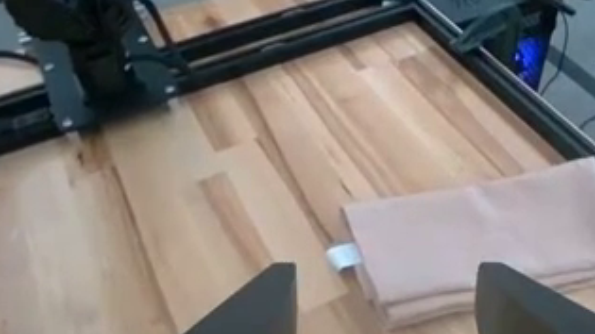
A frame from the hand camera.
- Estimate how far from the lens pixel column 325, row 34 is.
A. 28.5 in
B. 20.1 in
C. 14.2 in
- A. 28.5 in
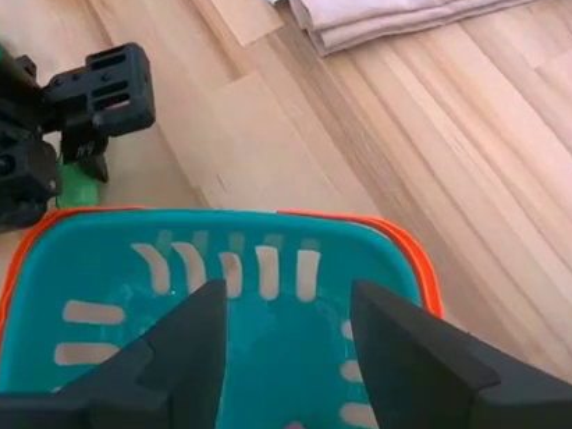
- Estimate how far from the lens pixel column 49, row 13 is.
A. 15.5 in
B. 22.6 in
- A. 15.5 in
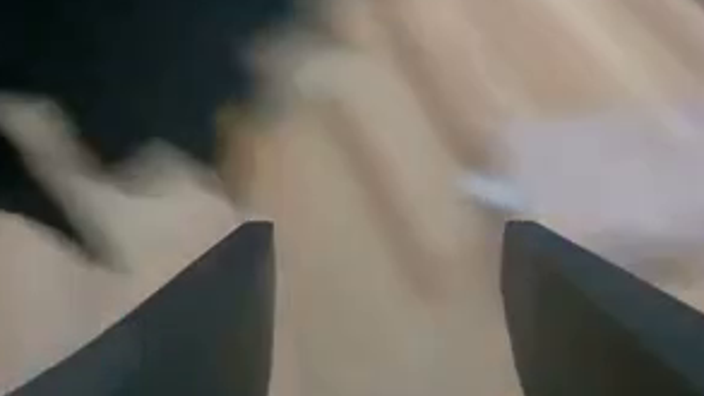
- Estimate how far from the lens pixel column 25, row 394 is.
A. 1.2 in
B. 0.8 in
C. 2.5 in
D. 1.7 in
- C. 2.5 in
